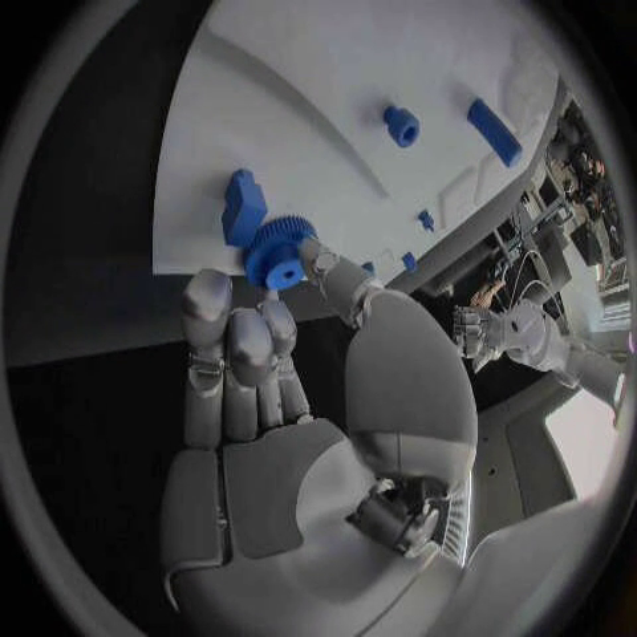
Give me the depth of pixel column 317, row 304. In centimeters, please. 31.5 cm.
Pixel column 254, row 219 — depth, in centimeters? 7.1 cm.
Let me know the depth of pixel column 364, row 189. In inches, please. 4.7 in.
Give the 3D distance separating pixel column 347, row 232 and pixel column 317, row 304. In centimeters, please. 16.4 cm.
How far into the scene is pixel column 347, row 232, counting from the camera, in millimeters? 159 mm.
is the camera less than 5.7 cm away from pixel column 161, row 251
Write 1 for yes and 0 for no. 0
